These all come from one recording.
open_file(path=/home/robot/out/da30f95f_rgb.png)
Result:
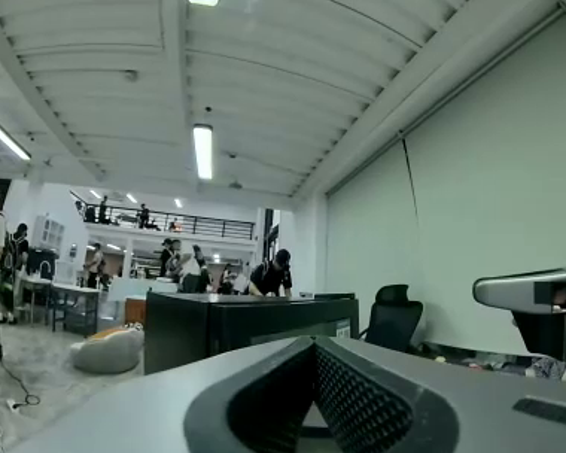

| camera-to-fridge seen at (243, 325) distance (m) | 0.30 |
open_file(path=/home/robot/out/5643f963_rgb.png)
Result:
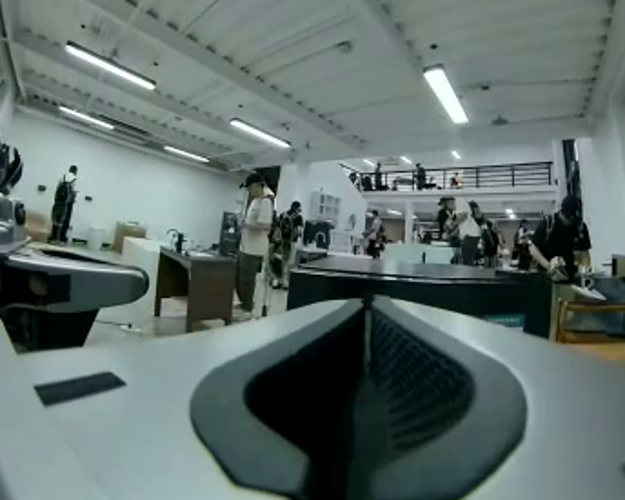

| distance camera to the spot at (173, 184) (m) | 5.72 |
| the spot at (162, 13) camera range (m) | 1.93 |
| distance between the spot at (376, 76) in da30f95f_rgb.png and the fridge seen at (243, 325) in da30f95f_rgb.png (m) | 2.28 |
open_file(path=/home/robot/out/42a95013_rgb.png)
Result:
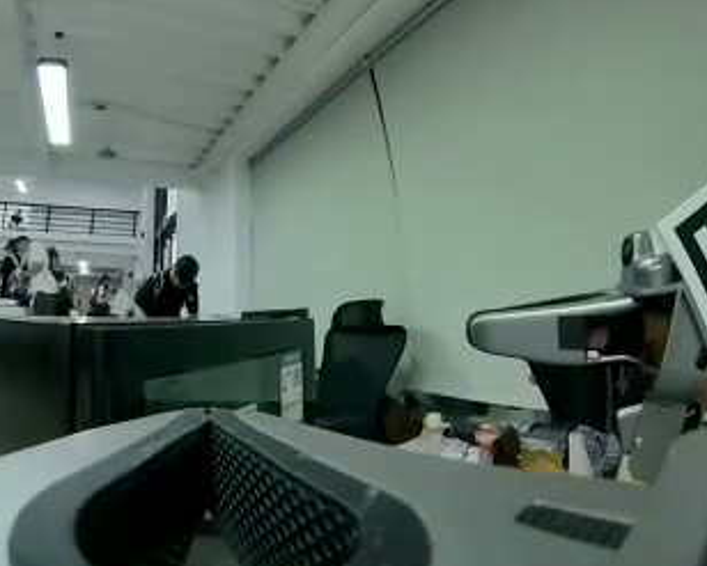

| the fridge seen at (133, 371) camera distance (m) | 0.23 |
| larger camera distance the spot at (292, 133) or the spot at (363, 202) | spot at (292, 133) |
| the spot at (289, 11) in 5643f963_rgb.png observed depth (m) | 1.76 |
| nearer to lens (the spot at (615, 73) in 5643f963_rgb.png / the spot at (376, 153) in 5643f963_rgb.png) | spot at (615, 73) in 5643f963_rgb.png |
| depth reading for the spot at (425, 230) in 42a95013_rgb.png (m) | 1.90 |
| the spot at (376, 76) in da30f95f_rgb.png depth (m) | 1.73 |
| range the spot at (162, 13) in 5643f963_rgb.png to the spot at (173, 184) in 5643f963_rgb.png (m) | 4.13 |
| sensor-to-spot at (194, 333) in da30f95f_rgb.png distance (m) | 0.33 |
